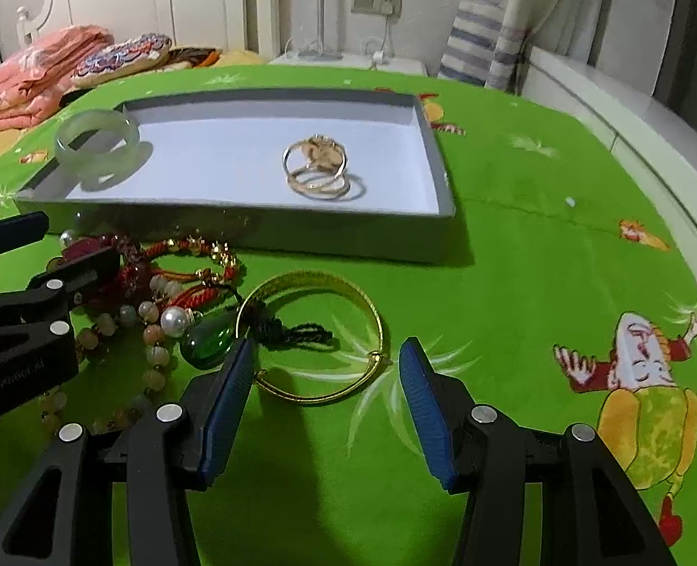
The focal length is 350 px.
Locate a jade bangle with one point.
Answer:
(97, 139)

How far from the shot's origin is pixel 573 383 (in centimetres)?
13.4

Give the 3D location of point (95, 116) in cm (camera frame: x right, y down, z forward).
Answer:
(-21.7, -14.1, 21.4)

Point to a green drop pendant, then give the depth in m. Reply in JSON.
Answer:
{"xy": [208, 338], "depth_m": 0.137}

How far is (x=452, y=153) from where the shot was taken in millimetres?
260

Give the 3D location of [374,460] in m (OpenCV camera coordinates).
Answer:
(0.010, 0.065, 0.115)

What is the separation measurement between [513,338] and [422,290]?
5.1 cm

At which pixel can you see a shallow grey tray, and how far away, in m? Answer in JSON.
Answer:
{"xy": [435, 162], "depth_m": 0.198}

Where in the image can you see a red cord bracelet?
[194,279]

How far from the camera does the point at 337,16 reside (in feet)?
3.170

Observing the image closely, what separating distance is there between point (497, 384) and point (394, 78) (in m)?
0.404

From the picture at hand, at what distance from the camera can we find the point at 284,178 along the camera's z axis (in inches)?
8.67

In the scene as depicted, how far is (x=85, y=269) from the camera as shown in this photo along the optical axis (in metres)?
0.117

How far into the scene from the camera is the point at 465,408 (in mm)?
80

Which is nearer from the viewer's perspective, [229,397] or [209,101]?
[229,397]

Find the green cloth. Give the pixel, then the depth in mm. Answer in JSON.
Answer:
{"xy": [520, 257], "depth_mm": 186}

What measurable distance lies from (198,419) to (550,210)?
0.249 meters

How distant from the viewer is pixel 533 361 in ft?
0.466

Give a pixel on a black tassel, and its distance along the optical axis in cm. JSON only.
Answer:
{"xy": [301, 335], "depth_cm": 14.4}

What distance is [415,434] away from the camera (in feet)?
0.399

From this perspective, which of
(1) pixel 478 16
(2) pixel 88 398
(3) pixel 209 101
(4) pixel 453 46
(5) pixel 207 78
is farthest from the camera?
(4) pixel 453 46

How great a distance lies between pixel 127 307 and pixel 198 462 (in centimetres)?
10.1

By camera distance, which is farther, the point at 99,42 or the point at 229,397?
the point at 99,42
